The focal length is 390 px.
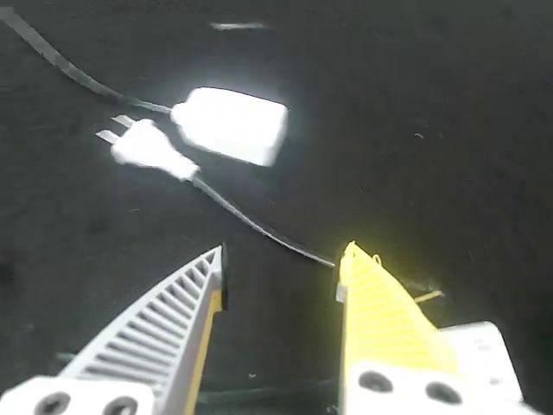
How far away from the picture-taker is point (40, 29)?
261 millimetres

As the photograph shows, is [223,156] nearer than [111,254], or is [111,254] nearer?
[111,254]

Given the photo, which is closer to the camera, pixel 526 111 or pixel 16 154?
pixel 16 154

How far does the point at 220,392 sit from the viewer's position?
0.541ft

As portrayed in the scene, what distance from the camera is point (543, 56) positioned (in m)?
0.27

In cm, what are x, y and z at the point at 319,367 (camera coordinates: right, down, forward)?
(2.3, 7.2, 17.1)

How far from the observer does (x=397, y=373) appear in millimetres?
72

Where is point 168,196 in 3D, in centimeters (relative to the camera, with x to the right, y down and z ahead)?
(-5.1, -0.2, 20.6)

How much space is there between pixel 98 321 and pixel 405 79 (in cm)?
22.5

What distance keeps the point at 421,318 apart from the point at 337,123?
0.529 ft

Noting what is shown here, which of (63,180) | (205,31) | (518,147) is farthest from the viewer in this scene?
(205,31)

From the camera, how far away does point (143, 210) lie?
0.661 feet

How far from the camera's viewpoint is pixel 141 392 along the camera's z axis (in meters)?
0.07

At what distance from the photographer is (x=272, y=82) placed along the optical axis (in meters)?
0.25

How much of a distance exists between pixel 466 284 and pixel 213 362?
0.12m

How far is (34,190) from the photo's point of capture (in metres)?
0.20

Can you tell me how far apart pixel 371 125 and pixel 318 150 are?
0.126 feet
